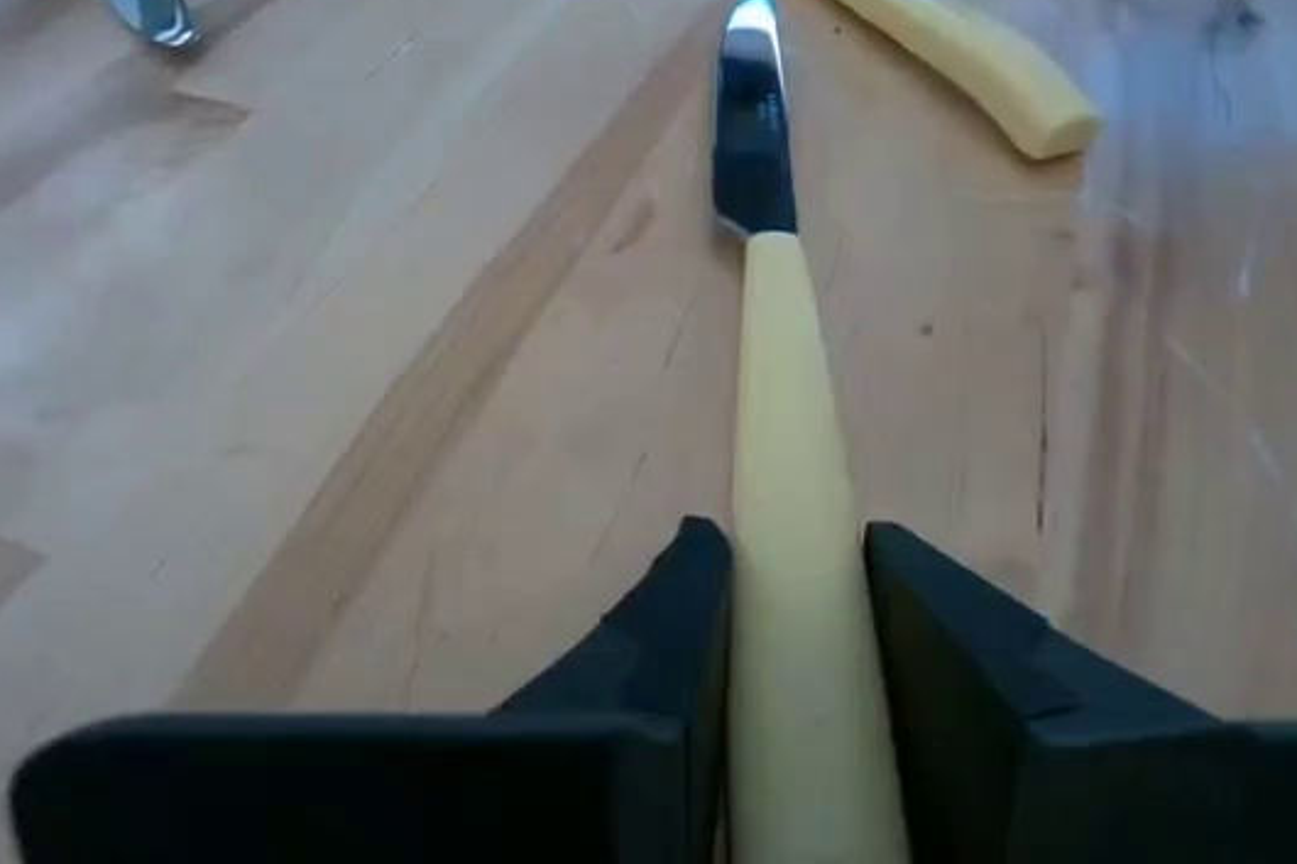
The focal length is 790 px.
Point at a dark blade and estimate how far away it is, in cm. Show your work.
Location: (754, 194)
Edges: (716, 117), (784, 111)
Apparent span = √((784 − 716)² + (117 − 111)²) = 68 px
Real span ≈ 1.1 cm
Distance = focal length × real span ÷ apparent span = 790 × 1.1 ÷ 68 = 12.8 cm
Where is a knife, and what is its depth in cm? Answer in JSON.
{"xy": [813, 779], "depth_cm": 7.8}
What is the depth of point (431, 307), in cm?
11.5
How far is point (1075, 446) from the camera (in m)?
0.100
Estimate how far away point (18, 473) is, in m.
0.102
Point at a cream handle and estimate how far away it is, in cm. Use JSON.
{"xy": [960, 42], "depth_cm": 14.1}
